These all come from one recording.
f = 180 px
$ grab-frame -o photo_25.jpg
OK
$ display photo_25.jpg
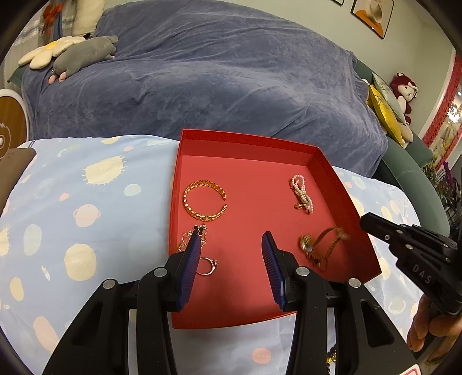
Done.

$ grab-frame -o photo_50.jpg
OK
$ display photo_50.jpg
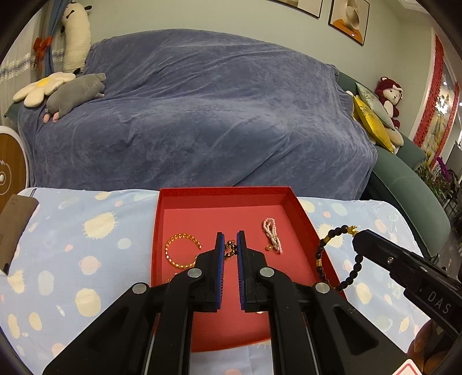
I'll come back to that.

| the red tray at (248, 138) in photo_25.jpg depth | 26.9 cm |
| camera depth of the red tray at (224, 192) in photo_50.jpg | 31.3 cm |
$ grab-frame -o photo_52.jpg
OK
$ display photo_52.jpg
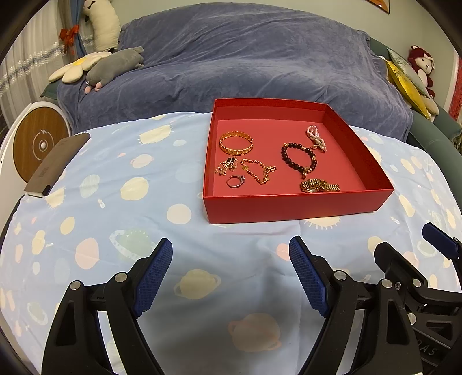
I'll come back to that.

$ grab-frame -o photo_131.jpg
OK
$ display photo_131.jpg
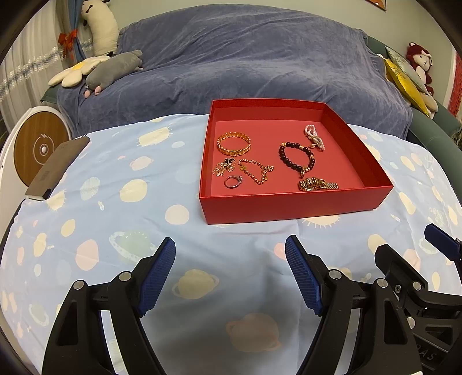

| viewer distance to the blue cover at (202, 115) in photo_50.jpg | 69.6 cm |
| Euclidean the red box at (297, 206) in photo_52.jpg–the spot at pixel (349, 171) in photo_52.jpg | 15.4 cm |
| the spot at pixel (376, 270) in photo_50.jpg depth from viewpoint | 26.6 cm |
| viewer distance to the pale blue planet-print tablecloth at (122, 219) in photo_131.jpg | 20.1 cm |
